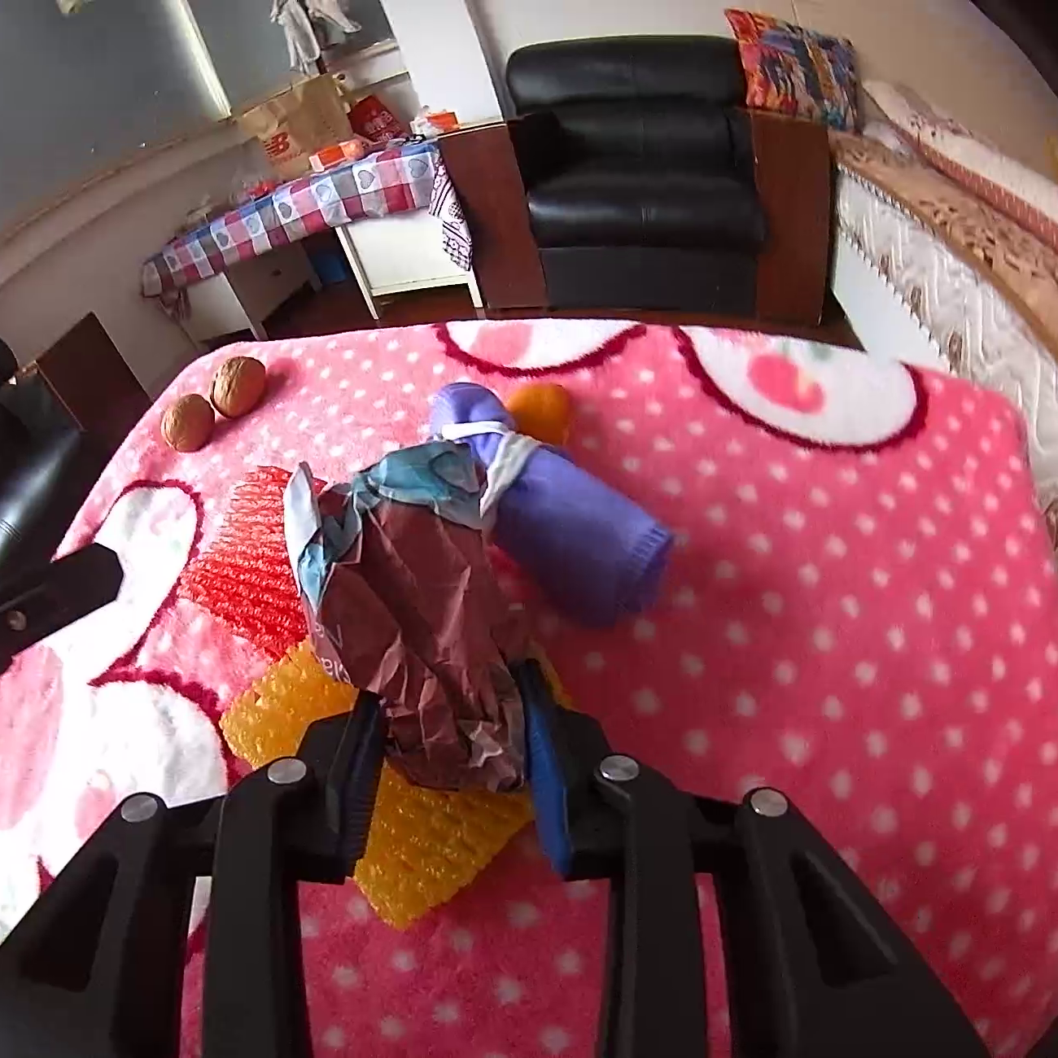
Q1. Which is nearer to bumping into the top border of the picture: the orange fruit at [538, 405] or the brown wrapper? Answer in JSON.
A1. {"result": "the orange fruit"}

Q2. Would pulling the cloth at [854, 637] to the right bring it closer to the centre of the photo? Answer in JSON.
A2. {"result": "no"}

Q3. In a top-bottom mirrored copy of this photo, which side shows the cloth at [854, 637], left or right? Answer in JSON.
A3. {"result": "right"}

